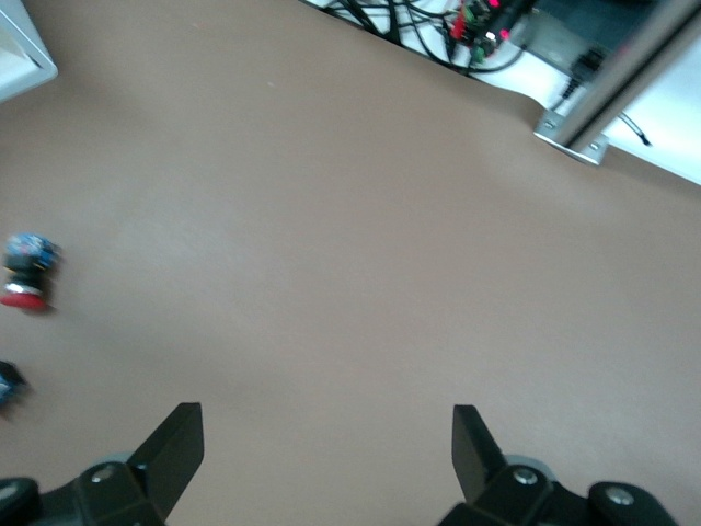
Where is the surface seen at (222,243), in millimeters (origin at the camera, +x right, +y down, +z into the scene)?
(-149, -27, 483)

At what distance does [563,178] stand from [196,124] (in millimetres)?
449

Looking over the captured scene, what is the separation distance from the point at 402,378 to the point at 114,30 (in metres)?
0.575

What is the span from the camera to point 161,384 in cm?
44.6

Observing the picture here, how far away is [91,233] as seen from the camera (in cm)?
48.6

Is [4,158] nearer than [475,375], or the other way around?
[475,375]

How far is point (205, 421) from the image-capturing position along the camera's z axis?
0.437 metres

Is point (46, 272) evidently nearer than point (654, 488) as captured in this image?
No

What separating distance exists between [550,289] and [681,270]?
153 millimetres

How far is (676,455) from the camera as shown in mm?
429

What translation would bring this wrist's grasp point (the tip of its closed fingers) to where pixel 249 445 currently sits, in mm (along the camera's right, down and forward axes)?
(-97, 119, 267)

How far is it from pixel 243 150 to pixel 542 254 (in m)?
0.371

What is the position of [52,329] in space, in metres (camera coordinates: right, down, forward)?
(-0.330, 0.067, 0.460)

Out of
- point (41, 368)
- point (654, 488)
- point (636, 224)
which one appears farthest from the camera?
point (636, 224)

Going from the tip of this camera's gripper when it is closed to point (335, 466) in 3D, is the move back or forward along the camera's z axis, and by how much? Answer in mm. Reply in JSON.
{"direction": "forward", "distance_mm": 263}

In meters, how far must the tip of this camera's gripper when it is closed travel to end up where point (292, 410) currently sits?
0.293

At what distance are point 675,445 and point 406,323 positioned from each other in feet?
0.981

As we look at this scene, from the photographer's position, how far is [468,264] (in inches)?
18.80

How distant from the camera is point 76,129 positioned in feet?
1.703

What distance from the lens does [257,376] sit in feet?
1.470

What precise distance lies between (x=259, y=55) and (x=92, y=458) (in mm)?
503

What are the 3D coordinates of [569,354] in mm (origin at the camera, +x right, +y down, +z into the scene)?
(231, 93, 453)

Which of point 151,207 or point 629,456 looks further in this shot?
point 151,207

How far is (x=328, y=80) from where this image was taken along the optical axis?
0.534 meters

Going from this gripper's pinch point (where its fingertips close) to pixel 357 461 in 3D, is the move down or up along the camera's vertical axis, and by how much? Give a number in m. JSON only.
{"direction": "down", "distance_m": 0.134}

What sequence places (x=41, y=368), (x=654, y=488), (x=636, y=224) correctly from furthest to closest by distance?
(x=636, y=224), (x=41, y=368), (x=654, y=488)

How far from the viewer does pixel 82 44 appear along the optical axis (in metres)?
0.549
